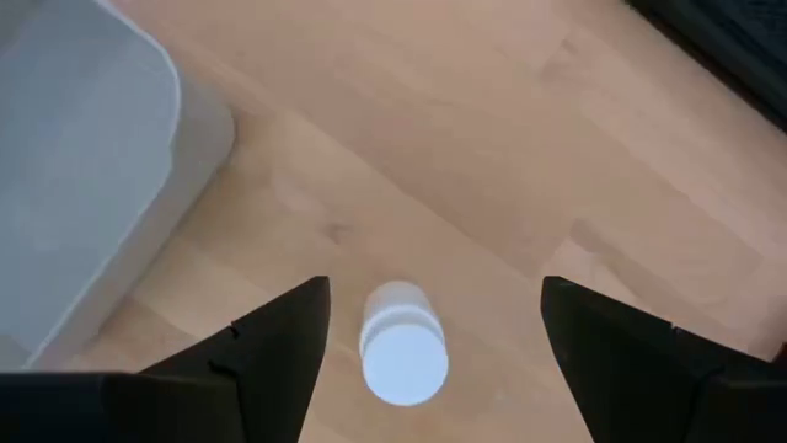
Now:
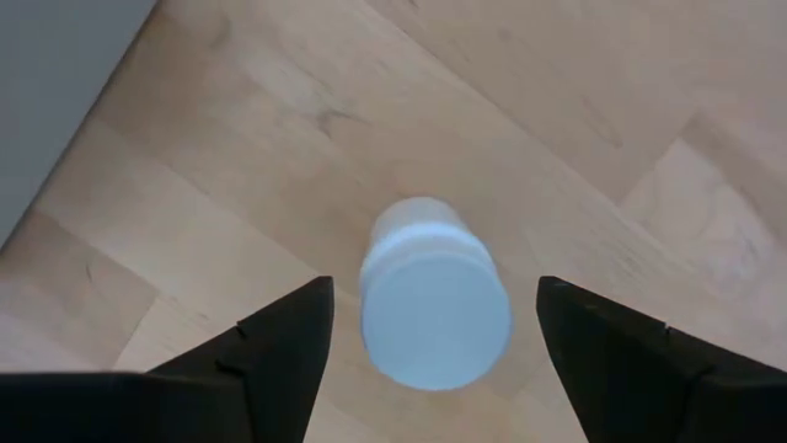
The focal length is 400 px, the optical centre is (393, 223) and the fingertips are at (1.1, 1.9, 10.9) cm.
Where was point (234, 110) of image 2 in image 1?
[272, 225]
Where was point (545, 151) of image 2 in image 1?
[479, 245]
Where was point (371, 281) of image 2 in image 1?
[372, 341]
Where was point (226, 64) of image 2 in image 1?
[269, 197]
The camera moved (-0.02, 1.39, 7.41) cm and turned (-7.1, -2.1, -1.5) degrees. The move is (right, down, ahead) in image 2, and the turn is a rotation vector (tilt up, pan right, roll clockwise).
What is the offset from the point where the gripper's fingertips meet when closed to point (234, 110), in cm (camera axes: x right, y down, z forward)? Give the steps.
In image 1: (272, 225)
Lens distortion: small
With the camera's turn undone = (272, 225) rotated by (7.1, 2.1, 1.5) degrees = (288, 172)
Disparity in y = 172 − 110 = 62 px
Pixels from centre = 172 − 223 = -51 px
Depth = (focal length × move down − pixels from centre × move ahead) / disparity = (400 × 1.39 − (-51) × 7.41) / 62 = (556 − (-377.91)) / 62 = 933.91 / 62 = 15.1 cm
Right of the camera = (x − centre x) × depth / focal length = (234 − 393) × 15.1 / 400 = -6.0 cm
Down from the camera = (y − centre y) × depth / focal length = (110 − 223) × 15.1 / 400 = -4.3 cm
Offset = (right, down, depth) − fingertips = (-6.0, -4.3, 15.1) − (1.1, 1.9, 10.9) = (-7.1, -6.2, 4.2) cm
Between the fingers? no
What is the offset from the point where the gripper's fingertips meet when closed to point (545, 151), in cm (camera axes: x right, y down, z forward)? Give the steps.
In image 1: (479, 245)
Lens distortion: small
With the camera's turn undone = (479, 245) rotated by (7.1, 2.1, 1.5) degrees = (495, 198)
Disparity in x = 495 − 545 = -50 px
Pixels from centre = 495 − 393 = 102 px
Depth = (focal length × move right − pixels from centre × move ahead) / disparity = (400 × (-0.02) − 102 × 7.41) / (-50) = (-8 − 755.82) / (-50) = -763.82 / (-50) = 15.3 cm
Right of the camera = (x − centre x) × depth / focal length = (545 − 393) × 15.3 / 400 = 5.8 cm
Down from the camera = (y − centre y) × depth / focal length = (151 − 223) × 15.3 / 400 = -2.8 cm
Offset = (right, down, depth) − fingertips = (5.8, -2.8, 15.3) − (1.1, 1.9, 10.9) = (4.7, -4.7, 4.4) cm
Between the fingers? no
